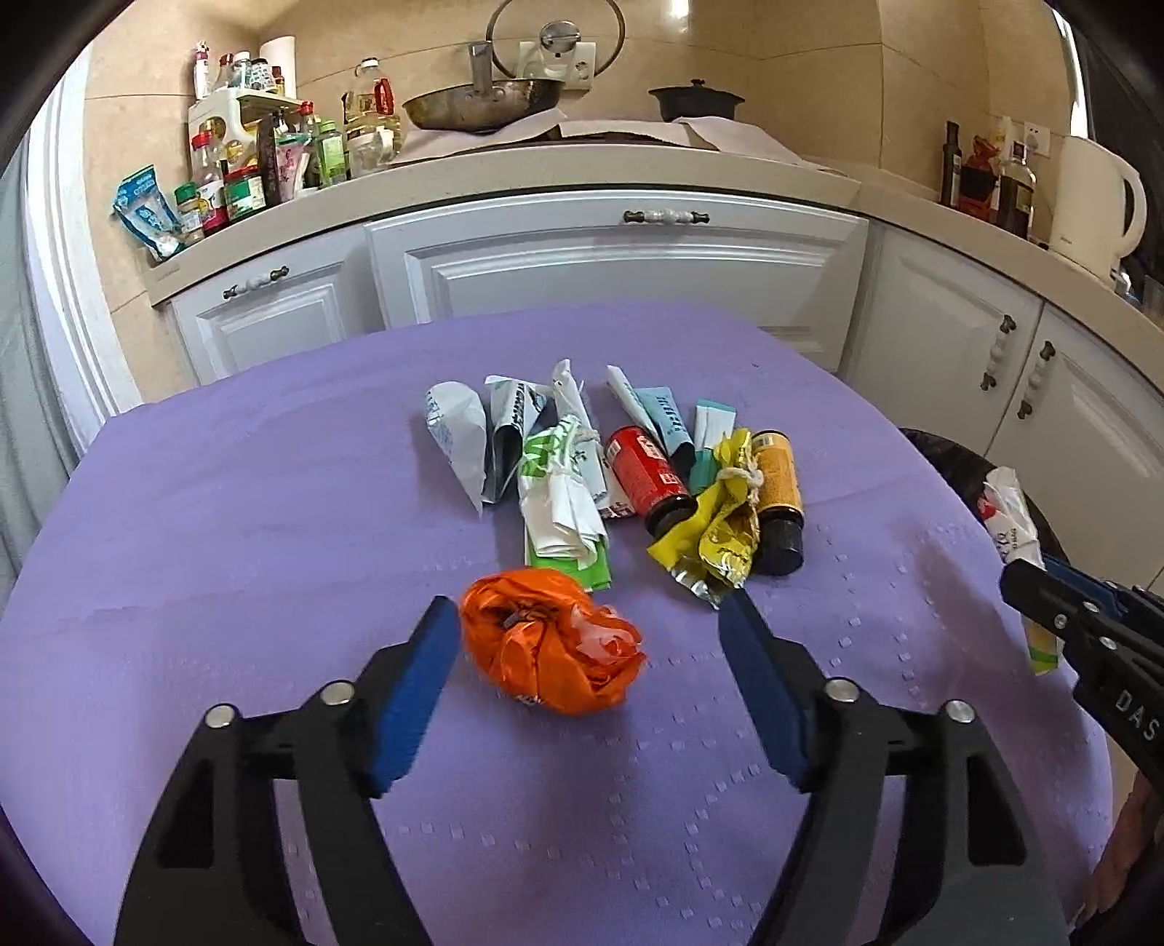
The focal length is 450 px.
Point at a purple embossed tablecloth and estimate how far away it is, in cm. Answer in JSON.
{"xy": [219, 546], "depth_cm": 18.6}
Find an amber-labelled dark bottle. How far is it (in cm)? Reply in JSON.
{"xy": [779, 503], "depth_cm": 17.2}
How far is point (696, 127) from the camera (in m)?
0.54
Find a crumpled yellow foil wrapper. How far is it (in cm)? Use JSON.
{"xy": [717, 532], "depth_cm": 16.1}
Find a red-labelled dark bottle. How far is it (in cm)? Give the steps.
Location: (648, 474)
Opposite edges: (624, 493), (669, 464)
Apparent size = √((669 - 624)² + (493 - 464)²) = 54 px
Actual size ≈ 2.3 cm
Distance = focal length × actual size / apparent size = 450 × 2.3 / 54 = 19.2 cm
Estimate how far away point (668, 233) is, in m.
0.54
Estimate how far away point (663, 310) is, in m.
0.40
